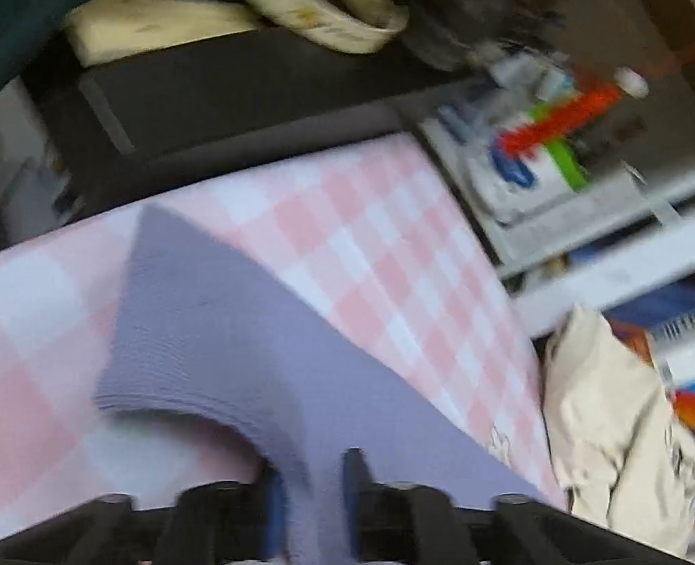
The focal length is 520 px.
Q: camera to the spot at pixel column 64, row 231 distance pls
Answer in cm. Leave out the unit.
A: 13.7
Q: What distance is the spot at pixel column 387, row 87 from the camera at (cm)? Leave out the unit.
A: 29.5
Q: Guess how far the spot at pixel column 656, row 313 is from the lens. Answer in cm. Leave out the unit.
A: 44.7
Q: Quick one: depth of the spot at pixel column 114, row 162 (cm)? Leave out the unit.
A: 16.6
Q: Give the 3D distance separating the spot at pixel column 64, row 231 and the spot at pixel column 656, row 313. Answer in cm. Leave out the unit.
A: 50.0
